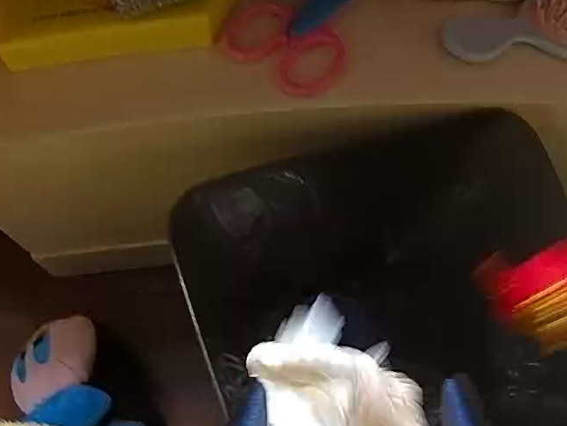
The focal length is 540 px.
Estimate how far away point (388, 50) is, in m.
0.264
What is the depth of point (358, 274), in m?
0.239
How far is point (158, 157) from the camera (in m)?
0.266
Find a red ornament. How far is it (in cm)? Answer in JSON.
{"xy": [543, 292], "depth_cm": 24.7}
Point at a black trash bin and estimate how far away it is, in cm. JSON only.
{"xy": [358, 192], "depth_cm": 25.0}
